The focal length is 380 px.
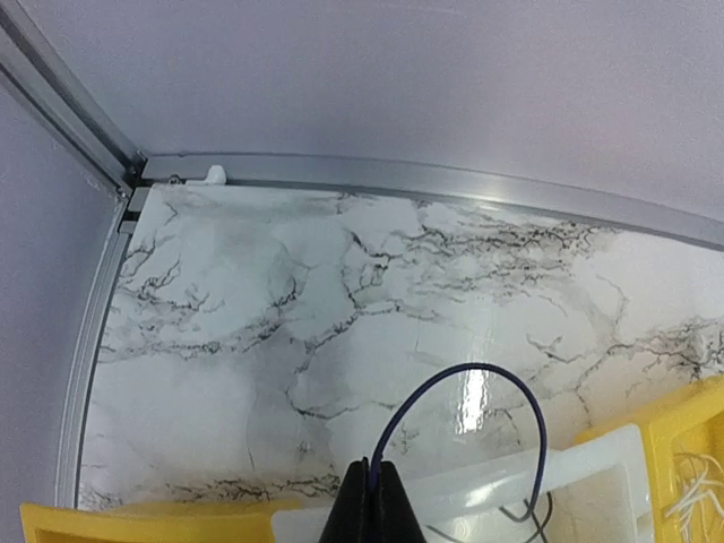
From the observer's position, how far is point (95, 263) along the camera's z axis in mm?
262

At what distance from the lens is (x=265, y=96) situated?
0.197 meters

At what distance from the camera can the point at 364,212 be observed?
21.6 cm

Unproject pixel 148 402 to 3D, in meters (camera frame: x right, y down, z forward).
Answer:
(-0.126, 0.070, 0.186)

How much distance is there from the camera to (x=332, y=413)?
0.181 m

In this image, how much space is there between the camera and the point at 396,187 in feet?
0.740

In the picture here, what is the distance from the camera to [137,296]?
0.208m

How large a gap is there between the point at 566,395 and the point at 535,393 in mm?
18

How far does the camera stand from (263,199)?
8.81 inches

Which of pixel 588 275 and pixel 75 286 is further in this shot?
pixel 75 286

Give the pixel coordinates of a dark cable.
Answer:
(480, 365)

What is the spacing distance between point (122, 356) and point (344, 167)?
18.1 centimetres

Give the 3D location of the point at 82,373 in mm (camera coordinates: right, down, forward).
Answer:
(-212, 70, 222)

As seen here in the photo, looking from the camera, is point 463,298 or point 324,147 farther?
point 324,147

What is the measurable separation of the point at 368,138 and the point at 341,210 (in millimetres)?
49

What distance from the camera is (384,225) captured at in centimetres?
21.3

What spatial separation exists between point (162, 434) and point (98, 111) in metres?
0.224

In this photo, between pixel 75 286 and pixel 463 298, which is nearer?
pixel 463 298
